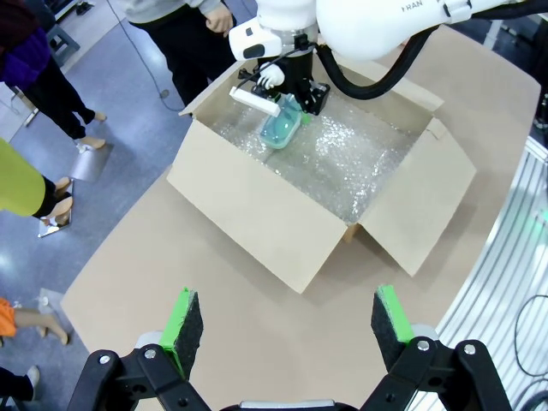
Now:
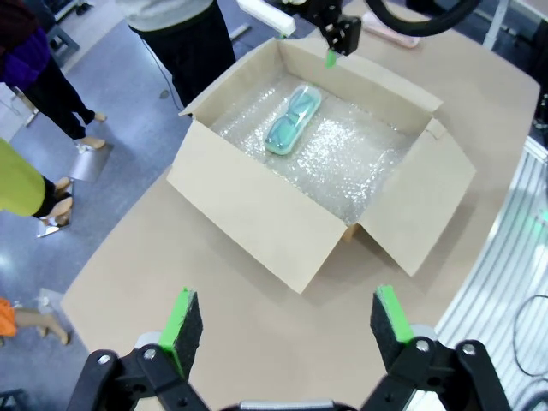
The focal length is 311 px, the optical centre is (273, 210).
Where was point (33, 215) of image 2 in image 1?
[34, 215]
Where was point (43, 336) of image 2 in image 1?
[43, 336]
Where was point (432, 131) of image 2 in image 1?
[433, 131]
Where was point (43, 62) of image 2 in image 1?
[43, 62]
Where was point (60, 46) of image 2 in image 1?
[60, 46]
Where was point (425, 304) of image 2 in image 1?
[425, 304]
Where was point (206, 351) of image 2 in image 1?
[206, 351]
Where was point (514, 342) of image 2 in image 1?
[515, 343]
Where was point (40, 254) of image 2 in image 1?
[40, 254]
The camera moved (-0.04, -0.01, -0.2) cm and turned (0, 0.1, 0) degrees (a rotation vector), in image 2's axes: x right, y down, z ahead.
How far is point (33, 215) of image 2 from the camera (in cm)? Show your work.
In image 1: (34, 215)
Lens distortion: too large to triangulate
Depth ≈ 147.3 cm
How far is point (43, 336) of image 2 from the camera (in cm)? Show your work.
In image 1: (43, 336)
Lens distortion: too large to triangulate
Depth ≈ 142.8 cm
